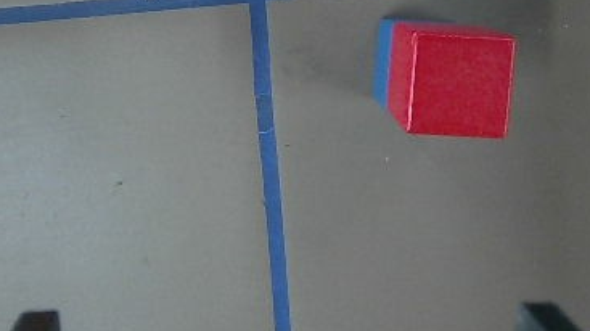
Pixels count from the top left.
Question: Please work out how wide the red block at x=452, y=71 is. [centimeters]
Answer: Something like 6.2 cm.

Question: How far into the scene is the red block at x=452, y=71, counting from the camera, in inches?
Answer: Approximately 13.7 in.

